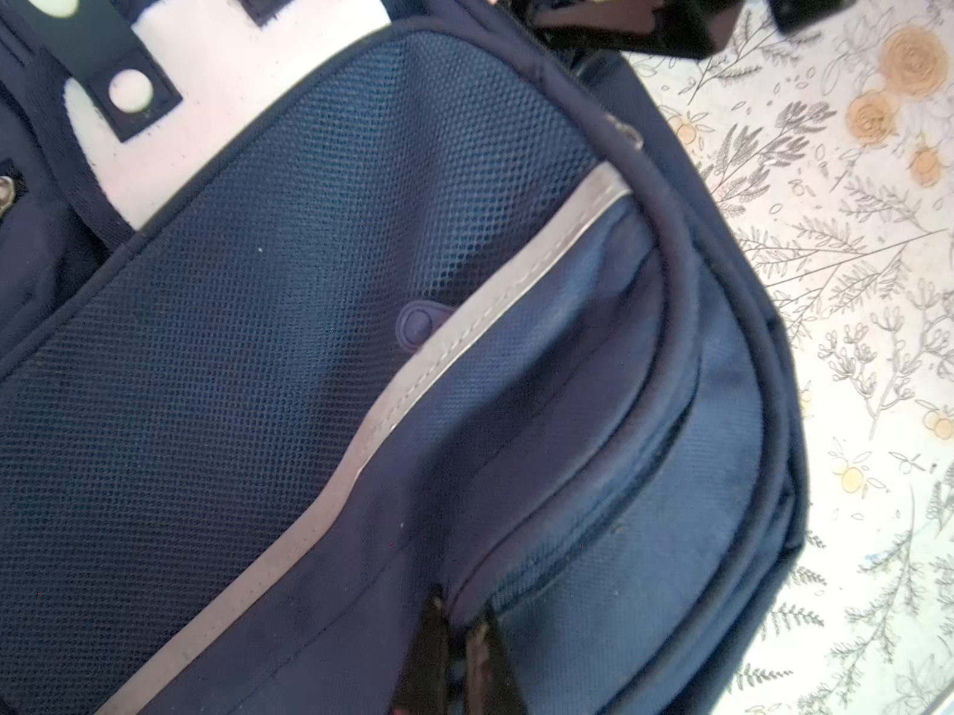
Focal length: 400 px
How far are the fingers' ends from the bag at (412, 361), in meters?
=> 0.057
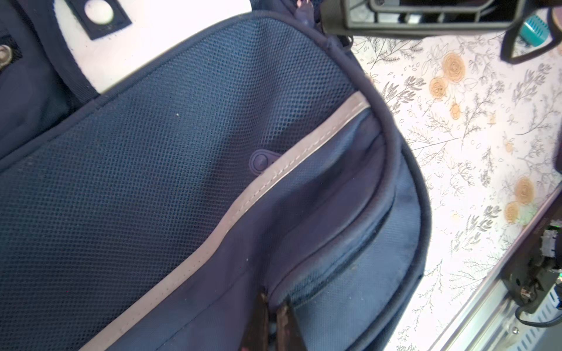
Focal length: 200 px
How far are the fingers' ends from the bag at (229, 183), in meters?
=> 0.063
